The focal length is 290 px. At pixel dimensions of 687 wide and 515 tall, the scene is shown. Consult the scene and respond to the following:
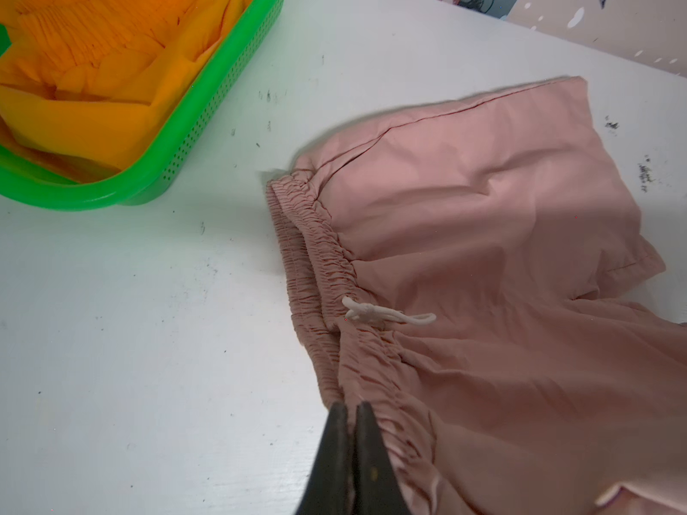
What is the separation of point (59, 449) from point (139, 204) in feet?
0.663

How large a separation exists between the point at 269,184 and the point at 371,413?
0.870 feet

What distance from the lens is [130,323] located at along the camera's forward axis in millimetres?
269

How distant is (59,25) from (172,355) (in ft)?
0.914

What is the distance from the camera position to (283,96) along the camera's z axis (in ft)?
1.128

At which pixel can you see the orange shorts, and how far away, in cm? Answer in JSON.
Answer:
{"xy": [85, 80], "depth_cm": 25.4}

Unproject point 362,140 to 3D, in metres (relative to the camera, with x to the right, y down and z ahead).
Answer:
(0.022, -0.128, 0.336)

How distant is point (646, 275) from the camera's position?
0.391 metres

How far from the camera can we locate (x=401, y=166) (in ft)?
1.117

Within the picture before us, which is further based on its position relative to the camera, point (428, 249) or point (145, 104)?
point (428, 249)

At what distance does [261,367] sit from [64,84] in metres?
0.292

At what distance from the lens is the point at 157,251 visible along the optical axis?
285 mm

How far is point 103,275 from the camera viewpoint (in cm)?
27.1

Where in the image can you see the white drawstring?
(384, 314)

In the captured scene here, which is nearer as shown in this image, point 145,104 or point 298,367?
point 145,104

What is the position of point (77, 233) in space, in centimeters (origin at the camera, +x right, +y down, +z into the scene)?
(-24.6, -2.1, 27.3)

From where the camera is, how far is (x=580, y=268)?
14.13 inches

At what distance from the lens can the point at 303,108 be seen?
347mm
